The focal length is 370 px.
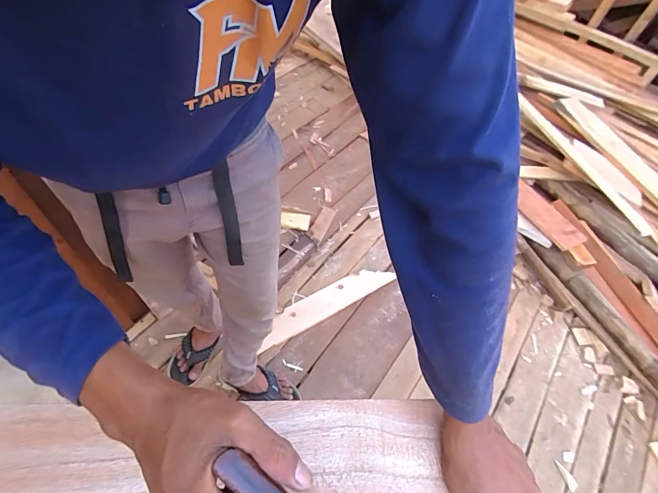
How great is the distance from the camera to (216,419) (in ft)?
0.728

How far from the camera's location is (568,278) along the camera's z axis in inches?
56.52

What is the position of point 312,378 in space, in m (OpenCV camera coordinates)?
(-0.053, 0.411, 1.144)

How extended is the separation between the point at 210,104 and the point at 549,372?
1.428 m

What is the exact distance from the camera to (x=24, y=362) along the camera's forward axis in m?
0.244

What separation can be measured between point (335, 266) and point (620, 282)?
3.548 ft

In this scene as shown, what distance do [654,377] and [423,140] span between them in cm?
142.5

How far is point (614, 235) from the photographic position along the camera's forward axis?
157.9cm

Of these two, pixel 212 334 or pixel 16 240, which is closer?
pixel 16 240

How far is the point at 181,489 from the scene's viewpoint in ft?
0.658

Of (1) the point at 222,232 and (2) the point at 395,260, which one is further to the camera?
(1) the point at 222,232

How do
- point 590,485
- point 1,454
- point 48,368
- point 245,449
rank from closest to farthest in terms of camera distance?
point 245,449
point 48,368
point 1,454
point 590,485

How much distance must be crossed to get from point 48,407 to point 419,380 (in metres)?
1.038

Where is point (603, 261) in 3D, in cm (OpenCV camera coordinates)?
(108.5, 5.9, 150.5)

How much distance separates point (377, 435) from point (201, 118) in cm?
33.0

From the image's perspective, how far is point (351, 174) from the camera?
1712 mm

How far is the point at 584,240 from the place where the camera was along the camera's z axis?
4.824 feet

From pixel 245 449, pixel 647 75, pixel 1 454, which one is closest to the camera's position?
pixel 245 449

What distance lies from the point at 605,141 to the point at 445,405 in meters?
2.006

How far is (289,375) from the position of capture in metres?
1.136

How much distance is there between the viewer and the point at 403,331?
50.18 inches

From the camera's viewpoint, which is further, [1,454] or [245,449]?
[1,454]

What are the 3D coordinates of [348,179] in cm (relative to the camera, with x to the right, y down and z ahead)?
(8.8, -30.7, 169.0)
